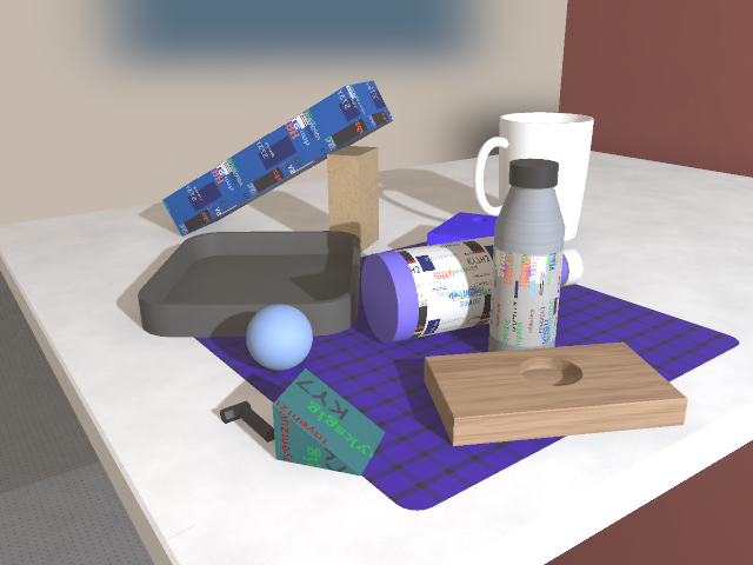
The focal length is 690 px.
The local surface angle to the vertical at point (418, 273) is 46°.
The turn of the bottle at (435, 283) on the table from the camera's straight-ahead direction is 66°.
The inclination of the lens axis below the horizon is 20°.
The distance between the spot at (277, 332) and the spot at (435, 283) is 11.3 centimetres.
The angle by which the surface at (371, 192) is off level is 90°.
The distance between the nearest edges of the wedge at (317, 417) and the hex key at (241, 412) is 0.8 centimetres.
